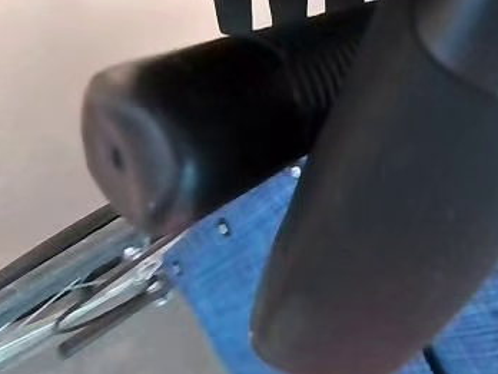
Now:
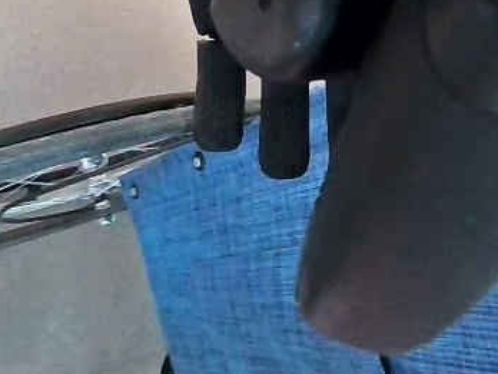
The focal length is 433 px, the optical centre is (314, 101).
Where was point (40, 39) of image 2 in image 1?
[49, 140]
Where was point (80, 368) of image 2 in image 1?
out of view
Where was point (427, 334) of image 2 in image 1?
on the gripper
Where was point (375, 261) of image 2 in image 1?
on the gripper
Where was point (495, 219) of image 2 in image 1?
on the gripper
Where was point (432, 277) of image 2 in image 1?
on the gripper
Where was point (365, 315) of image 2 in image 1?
on the gripper
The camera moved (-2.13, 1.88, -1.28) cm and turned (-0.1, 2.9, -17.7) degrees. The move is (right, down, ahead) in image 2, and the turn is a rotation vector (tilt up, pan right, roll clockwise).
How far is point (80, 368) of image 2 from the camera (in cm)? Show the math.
Match in image 1: out of view, so can't triangulate
Depth by eye ≈ 48.0 cm
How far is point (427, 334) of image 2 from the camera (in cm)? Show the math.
Match in image 1: it moves with the camera, so can't triangulate
Depth by eye ≈ 7.4 cm
